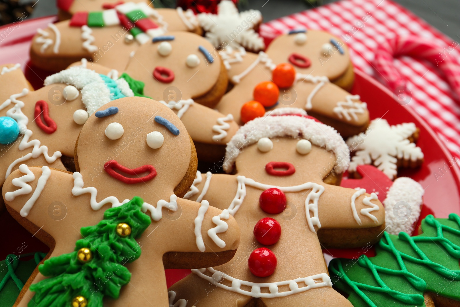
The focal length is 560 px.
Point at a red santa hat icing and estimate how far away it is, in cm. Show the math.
Position in the image: (288, 129)
Edge pixels: (235, 133), (341, 137)
Size in pixels = sqrt((341 - 235)^2 + (137 - 133)^2) = 106 px
Actual size ≈ 4.4 cm
Distance from the camera = focal length * actual size / size in pixels = 560 * 4.4 / 106 = 23.2 cm
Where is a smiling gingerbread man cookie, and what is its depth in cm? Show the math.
Position in the image: (298, 79)
Edge pixels: (224, 63), (366, 104)
Size in pixels = sqrt((366 - 224)^2 + (104 - 63)^2) = 148 px
Actual size ≈ 7.1 cm
Distance from the camera = focal length * actual size / size in pixels = 560 * 7.1 / 148 = 26.9 cm
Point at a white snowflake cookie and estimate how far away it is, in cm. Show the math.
Position in the image: (386, 147)
Edge pixels: (350, 148), (418, 147)
Size in pixels = sqrt((418 - 350)^2 + (148 - 147)^2) = 68 px
Actual size ≈ 3.2 cm
Distance from the camera = focal length * actual size / size in pixels = 560 * 3.2 / 68 = 26.4 cm
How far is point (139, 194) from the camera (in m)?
0.196
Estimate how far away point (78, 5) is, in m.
0.282
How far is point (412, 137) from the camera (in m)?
0.269
